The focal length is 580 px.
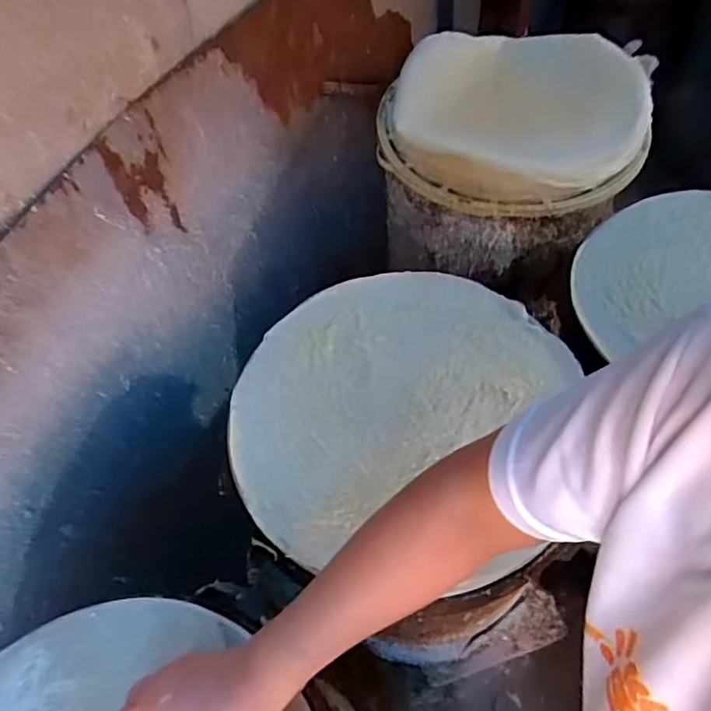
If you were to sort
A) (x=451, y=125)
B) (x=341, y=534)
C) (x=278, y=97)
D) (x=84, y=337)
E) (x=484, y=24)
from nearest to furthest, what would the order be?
(x=341, y=534) → (x=84, y=337) → (x=451, y=125) → (x=278, y=97) → (x=484, y=24)

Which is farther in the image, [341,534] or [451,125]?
[451,125]

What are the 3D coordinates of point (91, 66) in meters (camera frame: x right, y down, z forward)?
(-0.328, -0.359, 0.726)

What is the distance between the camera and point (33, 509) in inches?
29.56

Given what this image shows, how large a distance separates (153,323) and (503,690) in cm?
103.2

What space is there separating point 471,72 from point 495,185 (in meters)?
0.239

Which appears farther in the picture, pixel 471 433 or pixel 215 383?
pixel 215 383

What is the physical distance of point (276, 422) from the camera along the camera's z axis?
2.062 feet

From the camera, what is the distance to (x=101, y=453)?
0.855 meters

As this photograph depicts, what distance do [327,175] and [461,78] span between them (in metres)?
0.308

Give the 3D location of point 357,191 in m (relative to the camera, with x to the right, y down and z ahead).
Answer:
(0.004, -0.327, 1.169)

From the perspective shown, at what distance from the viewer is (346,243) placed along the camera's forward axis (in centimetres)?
118.8

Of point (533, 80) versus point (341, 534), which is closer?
point (341, 534)

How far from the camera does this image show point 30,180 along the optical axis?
70.3 centimetres

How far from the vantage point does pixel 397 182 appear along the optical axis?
0.925 m

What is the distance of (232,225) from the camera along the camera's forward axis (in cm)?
101.4

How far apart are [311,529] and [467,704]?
889mm

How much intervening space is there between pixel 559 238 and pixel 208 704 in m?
0.772

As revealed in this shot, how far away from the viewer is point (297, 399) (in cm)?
64.4

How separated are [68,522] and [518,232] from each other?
2.476ft

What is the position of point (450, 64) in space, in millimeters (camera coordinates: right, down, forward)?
(151, -464, 935)

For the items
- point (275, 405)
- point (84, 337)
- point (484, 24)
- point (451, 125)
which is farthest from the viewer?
point (484, 24)

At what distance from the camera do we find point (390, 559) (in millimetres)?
404
